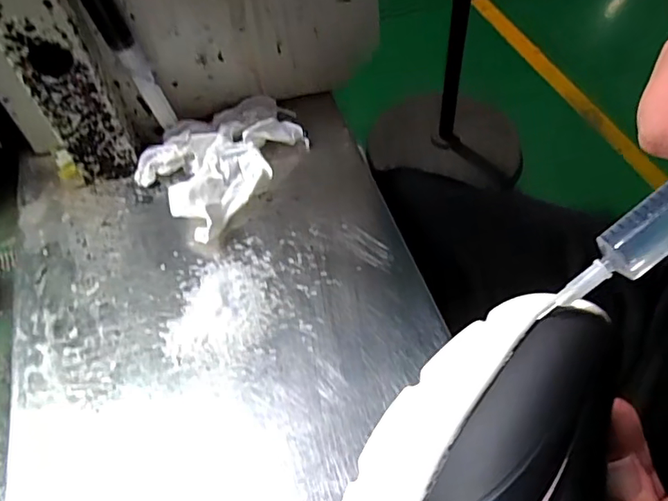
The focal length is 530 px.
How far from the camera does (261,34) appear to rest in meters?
0.389

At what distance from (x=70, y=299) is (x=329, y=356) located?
16.1cm

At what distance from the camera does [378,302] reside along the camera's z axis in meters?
0.323

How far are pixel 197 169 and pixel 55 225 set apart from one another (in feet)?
0.316

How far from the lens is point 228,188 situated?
38.2cm

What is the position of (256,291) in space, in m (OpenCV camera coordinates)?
(-0.046, 0.025, 0.335)

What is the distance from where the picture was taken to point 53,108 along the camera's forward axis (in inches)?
13.69

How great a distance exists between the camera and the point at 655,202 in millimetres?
147

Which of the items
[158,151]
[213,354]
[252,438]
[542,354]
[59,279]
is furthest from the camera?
[158,151]

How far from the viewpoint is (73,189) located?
395 mm

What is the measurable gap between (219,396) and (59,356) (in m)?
0.097

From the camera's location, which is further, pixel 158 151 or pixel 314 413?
pixel 158 151

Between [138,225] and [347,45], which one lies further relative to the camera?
[347,45]

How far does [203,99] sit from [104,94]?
8.1cm

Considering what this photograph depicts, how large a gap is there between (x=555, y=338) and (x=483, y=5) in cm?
165.9

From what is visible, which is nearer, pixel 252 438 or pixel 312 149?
pixel 252 438

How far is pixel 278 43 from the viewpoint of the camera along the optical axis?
0.398 meters

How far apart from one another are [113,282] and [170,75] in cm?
15.3

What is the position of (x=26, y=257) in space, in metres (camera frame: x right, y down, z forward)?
(-0.191, 0.004, 0.362)

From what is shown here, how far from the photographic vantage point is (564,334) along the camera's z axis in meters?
0.159

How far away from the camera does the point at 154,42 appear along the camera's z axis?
37.3cm

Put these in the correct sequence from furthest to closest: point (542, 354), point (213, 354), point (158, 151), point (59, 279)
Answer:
point (158, 151) > point (59, 279) > point (213, 354) > point (542, 354)

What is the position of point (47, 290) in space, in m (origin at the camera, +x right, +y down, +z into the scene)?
(-0.171, 0.024, 0.347)
